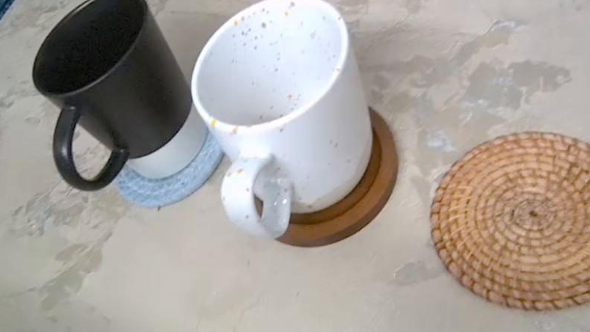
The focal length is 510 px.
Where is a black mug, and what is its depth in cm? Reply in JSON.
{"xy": [123, 73], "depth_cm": 30.9}
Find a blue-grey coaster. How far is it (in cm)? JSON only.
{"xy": [143, 191], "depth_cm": 39.5}
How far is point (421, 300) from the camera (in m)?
0.289
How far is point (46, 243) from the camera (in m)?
0.416
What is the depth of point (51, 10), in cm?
59.6
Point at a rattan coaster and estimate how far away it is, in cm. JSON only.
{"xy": [537, 216], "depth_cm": 28.4}
